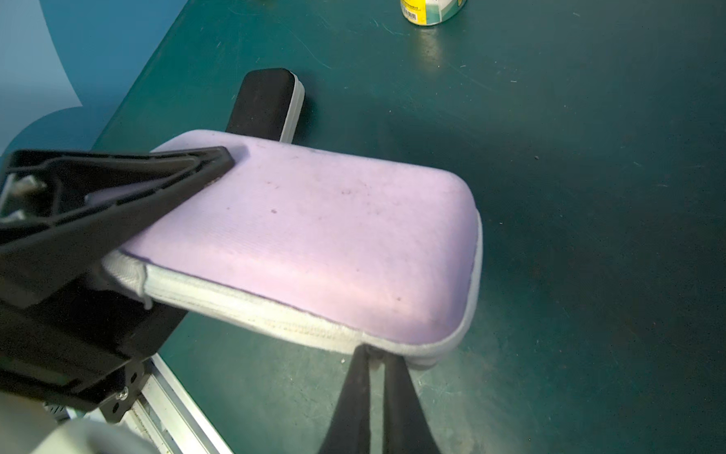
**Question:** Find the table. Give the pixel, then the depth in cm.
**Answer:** <573, 191>, 23.9cm

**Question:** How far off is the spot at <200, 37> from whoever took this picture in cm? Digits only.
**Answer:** 45.6

